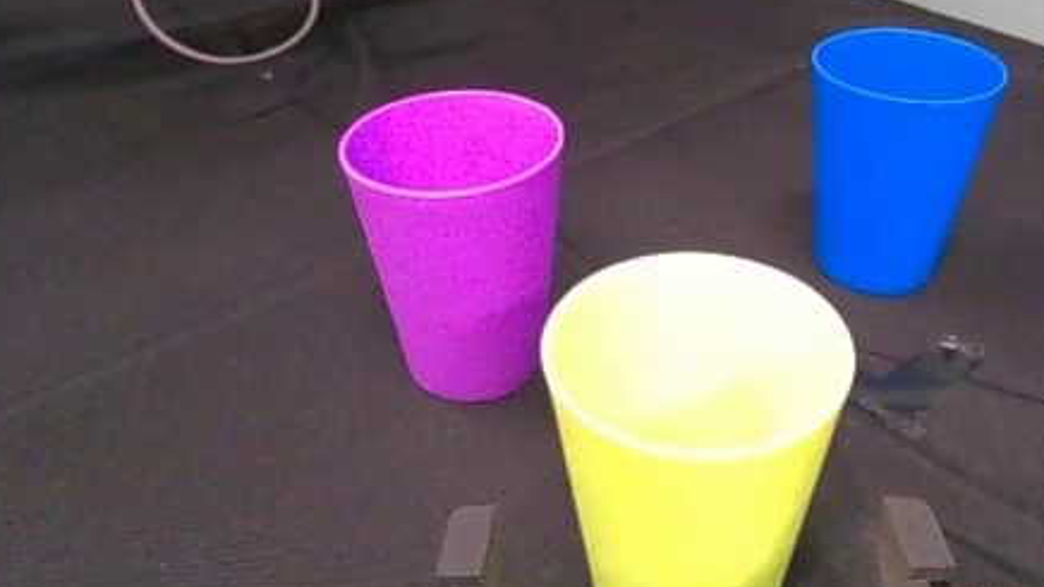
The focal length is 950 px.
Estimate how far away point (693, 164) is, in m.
0.423
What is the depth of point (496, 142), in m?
0.298
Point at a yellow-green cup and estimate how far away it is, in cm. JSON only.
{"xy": [697, 367], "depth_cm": 22.2}
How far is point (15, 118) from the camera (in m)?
0.458
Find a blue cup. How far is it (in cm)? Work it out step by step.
Position in the image: (877, 192)
Edges: (909, 29), (909, 293)
Apparent size = 293 - 29 = 264 px
Real size ~ 9.5 cm
Distance from the camera = focal length * real size / apparent size = 950 * 9.5 / 264 = 34.2 cm
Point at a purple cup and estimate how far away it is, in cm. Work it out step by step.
Position in the image: (453, 171)
Edges: (434, 93), (529, 377)
Apparent size = sqrt((529 - 434)**2 + (377 - 93)**2) = 299 px
Real size ~ 9.3 cm
Distance from the camera = focal length * real size / apparent size = 950 * 9.3 / 299 = 29.5 cm
